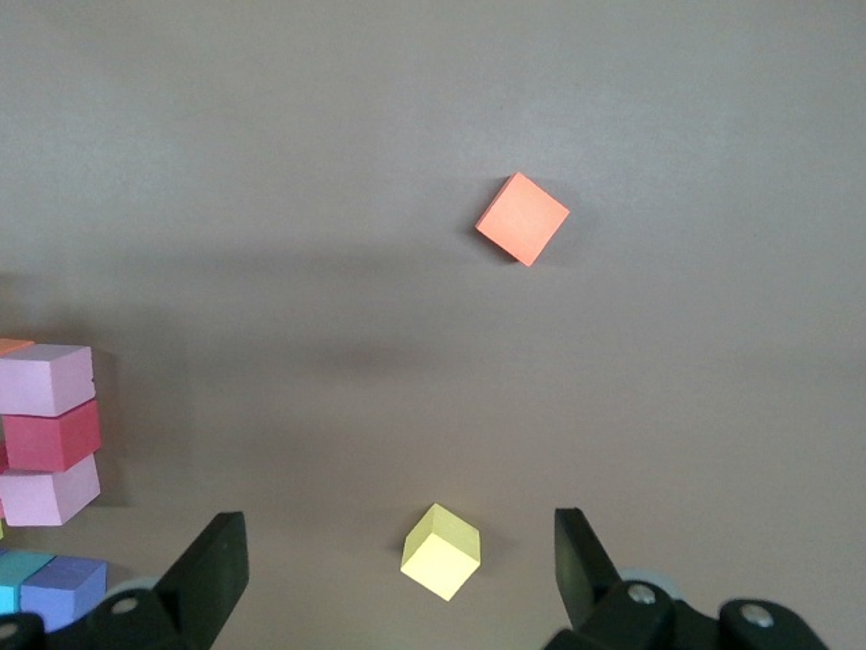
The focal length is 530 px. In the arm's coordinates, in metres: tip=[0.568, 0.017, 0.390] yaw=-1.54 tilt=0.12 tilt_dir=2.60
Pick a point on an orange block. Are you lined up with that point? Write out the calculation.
Orange block: pixel (524, 217)
Going straight down, the gripper lands at: (446, 302)
Offset right in the image ≈ 0.073 m
Offset up in the image ≈ 0.088 m
Image right, in the arm's axes = (cos(yaw), sin(yaw)) = (cos(-1.54), sin(-1.54)) = (0.031, -1.000)
Image up, in the arm's axes = (-sin(yaw), cos(yaw)) = (1.000, 0.031)
Move = offset right × image right + offset up × image up = 0.073 × (0.031, -1.000) + 0.088 × (1.000, 0.031) = (0.090, -0.070) m
Target = tip + move = (0.568, 0.017) + (0.090, -0.070) = (0.658, -0.053) m
Distance to move = √(0.090² + (-0.070)²) = 0.114 m
Lined up (within 0.02 m)? 0.114 ≥ 0.02, so no
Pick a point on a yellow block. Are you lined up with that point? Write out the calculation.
Yellow block: pixel (443, 547)
Going straight down, the gripper lands at: (446, 302)
Offset right in the image ≈ -0.002 m
Offset up in the image ≈ -0.251 m
Image right, in the arm's axes = (cos(yaw), sin(yaw)) = (cos(-1.54), sin(-1.54)) = (0.031, -1.000)
Image up, in the arm's axes = (-sin(yaw), cos(yaw)) = (1.000, 0.031)
Move = offset right × image right + offset up × image up = -0.002 × (0.031, -1.000) + (-0.251) × (1.000, 0.031) = (-0.251, -0.006) m
Target = tip + move = (0.568, 0.017) + (-0.251, -0.006) = (0.317, 0.011) m
Distance to move = √((-0.251)² + (-0.006)²) = 0.251 m
Lined up (within 0.02 m)? 0.251 ≥ 0.02, so no
